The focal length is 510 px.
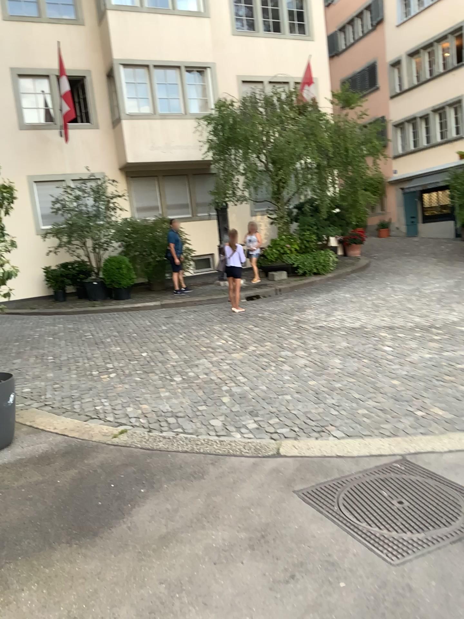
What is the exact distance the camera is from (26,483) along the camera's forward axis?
3336 mm

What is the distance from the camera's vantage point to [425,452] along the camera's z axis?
11.4 feet

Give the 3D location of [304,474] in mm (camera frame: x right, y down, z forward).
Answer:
(451, 1047, 3242)

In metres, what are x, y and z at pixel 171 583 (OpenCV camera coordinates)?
(-0.27, 1.19, 2.22)

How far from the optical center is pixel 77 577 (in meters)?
2.31

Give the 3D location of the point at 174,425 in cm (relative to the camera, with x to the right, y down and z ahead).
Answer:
(-49, 98, 428)

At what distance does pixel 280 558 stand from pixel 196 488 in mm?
905

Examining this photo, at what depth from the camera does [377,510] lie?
2717 mm

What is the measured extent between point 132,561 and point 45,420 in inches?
96.3

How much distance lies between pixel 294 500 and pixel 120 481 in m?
1.14

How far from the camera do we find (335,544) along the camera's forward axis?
7.98ft

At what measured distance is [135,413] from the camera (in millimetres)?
4602

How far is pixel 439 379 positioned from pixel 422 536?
2645 mm

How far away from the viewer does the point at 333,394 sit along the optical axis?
4.76 m

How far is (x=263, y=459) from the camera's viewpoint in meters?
3.51

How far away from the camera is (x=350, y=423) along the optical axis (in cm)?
408
